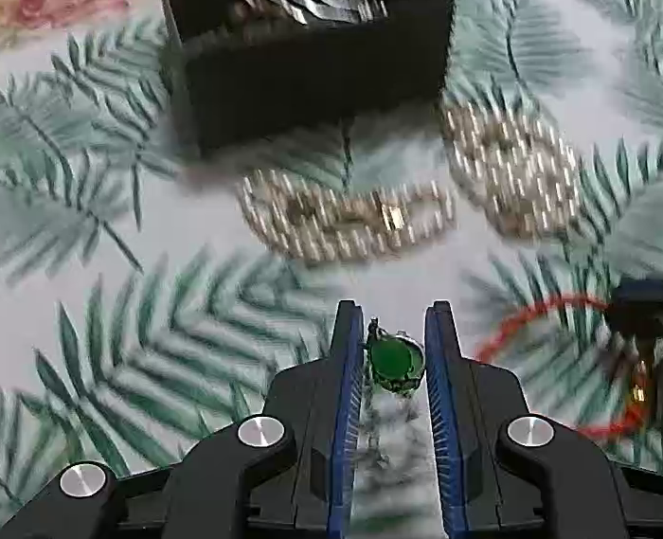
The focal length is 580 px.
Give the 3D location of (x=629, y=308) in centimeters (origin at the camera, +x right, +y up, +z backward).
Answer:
(9.7, -1.6, -17.4)

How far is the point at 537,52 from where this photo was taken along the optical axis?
12.35 inches

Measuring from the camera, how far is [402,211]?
0.774ft

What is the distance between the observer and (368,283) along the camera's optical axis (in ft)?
0.709

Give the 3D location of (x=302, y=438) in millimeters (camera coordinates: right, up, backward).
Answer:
(-5, -26, -88)

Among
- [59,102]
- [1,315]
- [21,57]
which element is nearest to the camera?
[1,315]

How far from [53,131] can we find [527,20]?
29.6 centimetres

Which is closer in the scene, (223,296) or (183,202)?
(223,296)

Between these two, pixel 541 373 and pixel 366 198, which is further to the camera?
pixel 366 198

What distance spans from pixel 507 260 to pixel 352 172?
0.255 ft

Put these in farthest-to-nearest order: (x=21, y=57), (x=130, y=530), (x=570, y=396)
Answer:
(x=21, y=57) → (x=570, y=396) → (x=130, y=530)

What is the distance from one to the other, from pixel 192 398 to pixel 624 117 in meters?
0.252

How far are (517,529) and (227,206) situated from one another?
195 mm

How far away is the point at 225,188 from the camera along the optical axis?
0.249 metres

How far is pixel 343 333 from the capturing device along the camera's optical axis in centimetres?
11.4

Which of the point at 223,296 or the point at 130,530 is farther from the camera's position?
the point at 223,296

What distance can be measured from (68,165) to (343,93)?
138 mm

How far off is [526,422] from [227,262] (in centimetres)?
15.9

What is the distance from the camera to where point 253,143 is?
266mm

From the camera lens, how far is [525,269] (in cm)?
21.7

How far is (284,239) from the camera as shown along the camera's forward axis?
228mm

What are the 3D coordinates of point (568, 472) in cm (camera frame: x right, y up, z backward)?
(3.1, -2.9, -7.2)

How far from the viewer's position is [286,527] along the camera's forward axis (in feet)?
0.243
